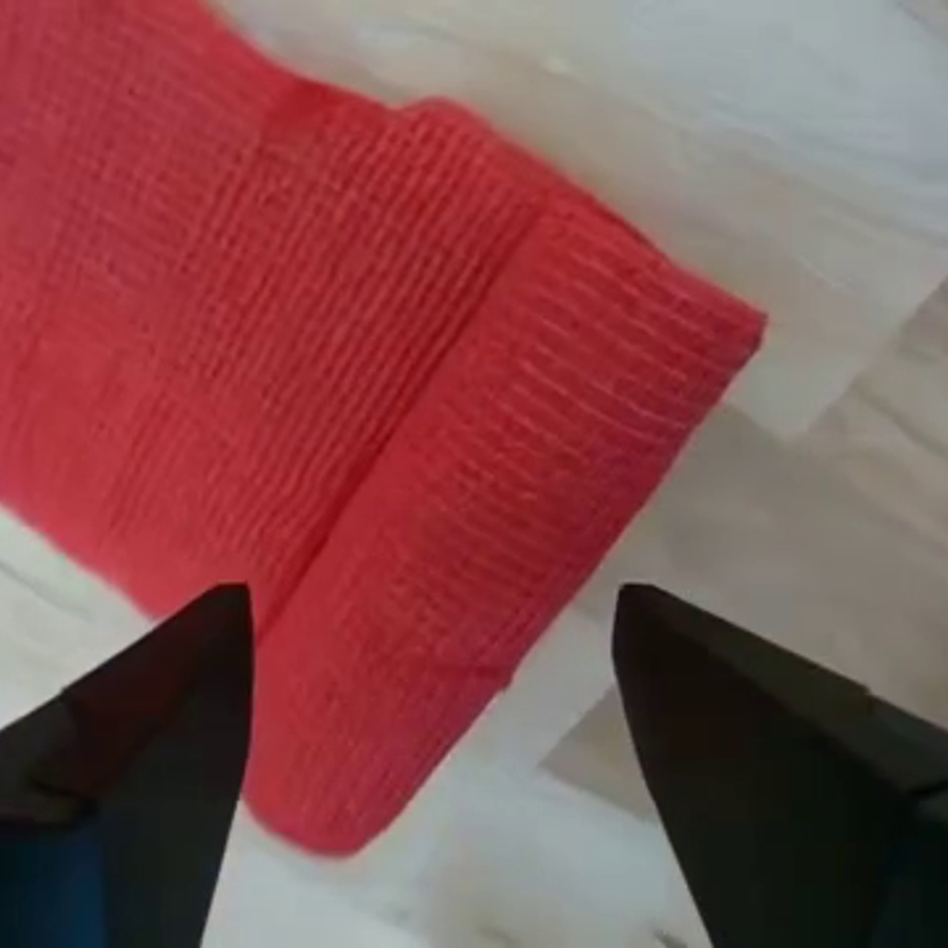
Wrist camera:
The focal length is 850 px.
Q: Quick one: gripper-relative move to the short flat roll near (504,501), all three components?
A: Right 8 mm, up 12 mm, forward 8 mm
